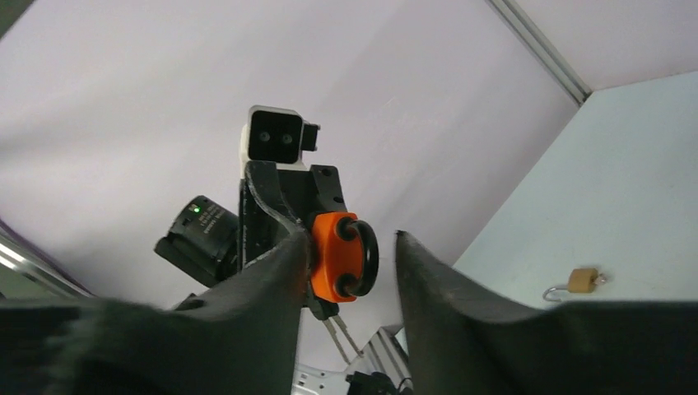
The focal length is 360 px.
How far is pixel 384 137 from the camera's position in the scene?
774 mm

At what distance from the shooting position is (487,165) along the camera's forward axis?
831 mm

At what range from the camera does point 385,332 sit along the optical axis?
31.46 inches

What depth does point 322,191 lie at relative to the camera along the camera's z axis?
25.0cm

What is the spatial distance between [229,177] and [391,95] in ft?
1.256

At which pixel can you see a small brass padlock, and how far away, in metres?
(583, 281), 0.479 metres

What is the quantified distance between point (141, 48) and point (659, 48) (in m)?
0.943

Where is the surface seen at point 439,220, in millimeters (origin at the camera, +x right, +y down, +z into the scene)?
(205, 49, 824)

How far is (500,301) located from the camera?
73 millimetres

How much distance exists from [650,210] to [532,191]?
0.794 ft

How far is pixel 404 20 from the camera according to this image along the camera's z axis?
74.8 centimetres

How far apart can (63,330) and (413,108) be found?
0.792 metres

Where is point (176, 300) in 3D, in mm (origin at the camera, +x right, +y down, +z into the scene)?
(-365, 212, 734)

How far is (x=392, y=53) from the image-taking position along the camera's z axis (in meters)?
0.753

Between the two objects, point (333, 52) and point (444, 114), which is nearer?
point (333, 52)

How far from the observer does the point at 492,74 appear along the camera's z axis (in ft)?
2.636

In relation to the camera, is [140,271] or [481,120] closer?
[140,271]

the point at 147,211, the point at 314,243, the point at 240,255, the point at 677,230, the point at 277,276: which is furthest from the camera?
the point at 147,211
